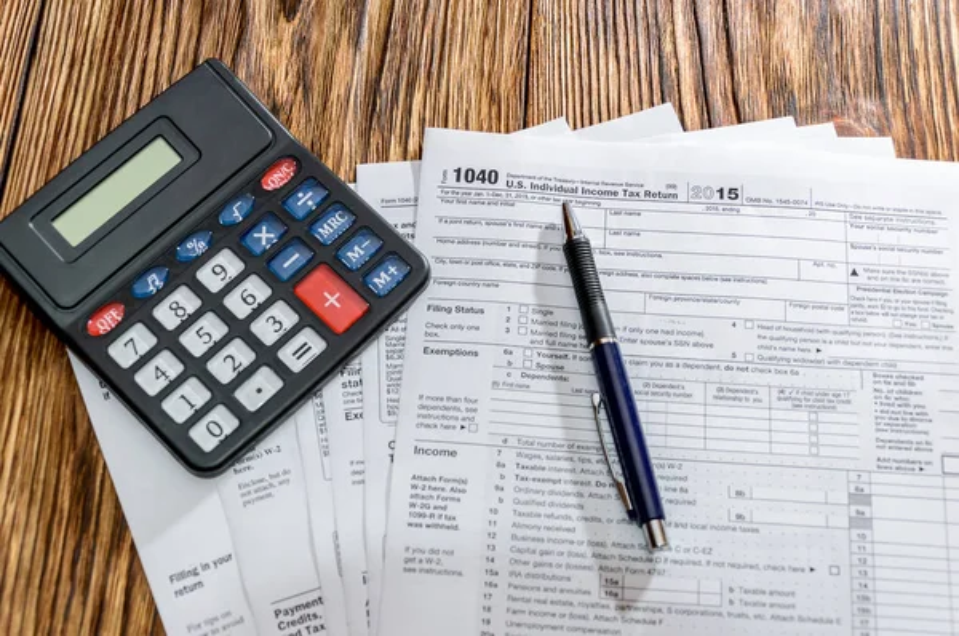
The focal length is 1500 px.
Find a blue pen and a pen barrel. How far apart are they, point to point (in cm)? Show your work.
Blue pen: at (614, 385), depth: about 56.2 cm
Pen barrel: at (627, 432), depth: about 55.8 cm
Difference in the image plane: about 1.8 cm
Depth difference = 56.2 - 55.8 = 0.4 cm
Distance = sqrt(difference in the image plane^2 + depth difference^2) = sqrt(1.8^2 + 0.4^2) = 1.8 cm
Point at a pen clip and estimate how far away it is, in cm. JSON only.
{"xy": [606, 453], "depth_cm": 56.4}
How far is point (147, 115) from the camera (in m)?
0.59
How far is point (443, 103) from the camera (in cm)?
61.8
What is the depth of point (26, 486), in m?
0.57
